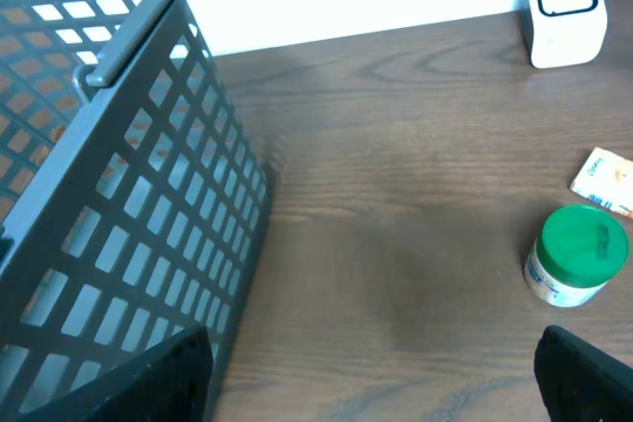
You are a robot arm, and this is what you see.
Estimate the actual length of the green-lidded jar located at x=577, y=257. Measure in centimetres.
9.8 cm
